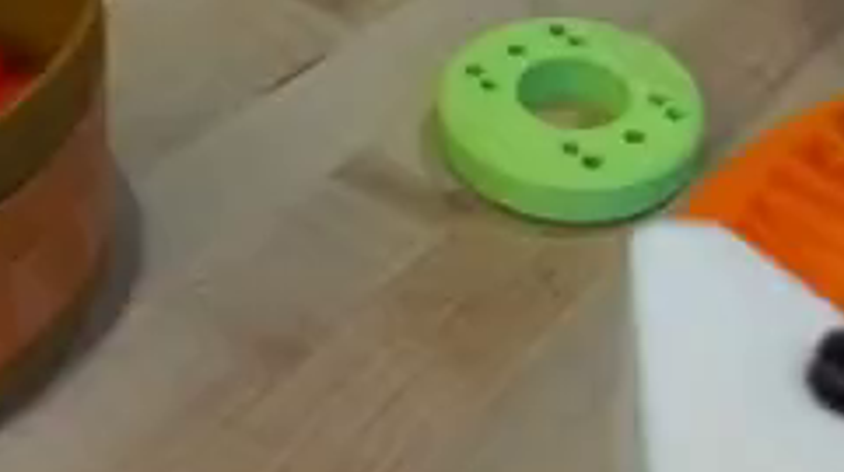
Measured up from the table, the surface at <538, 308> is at 0.0 cm.
